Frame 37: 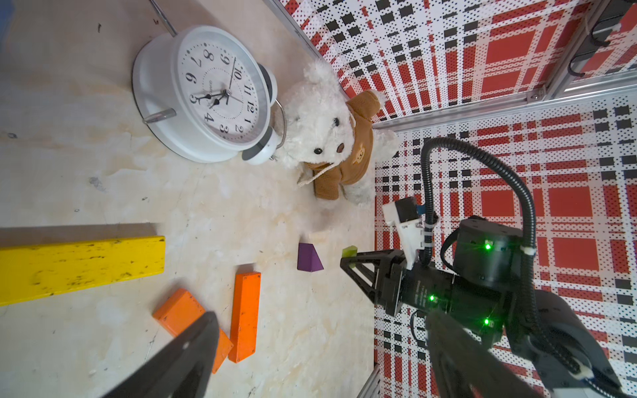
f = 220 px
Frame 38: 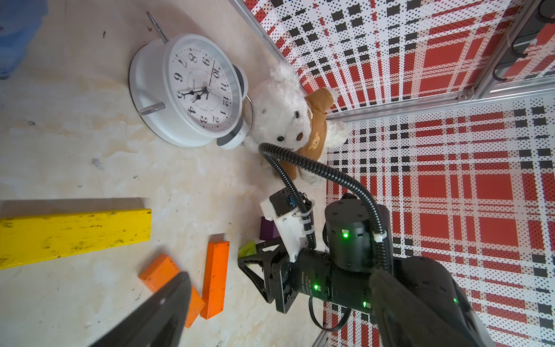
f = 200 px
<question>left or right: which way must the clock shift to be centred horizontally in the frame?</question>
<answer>right</answer>
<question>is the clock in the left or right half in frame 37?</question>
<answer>left</answer>
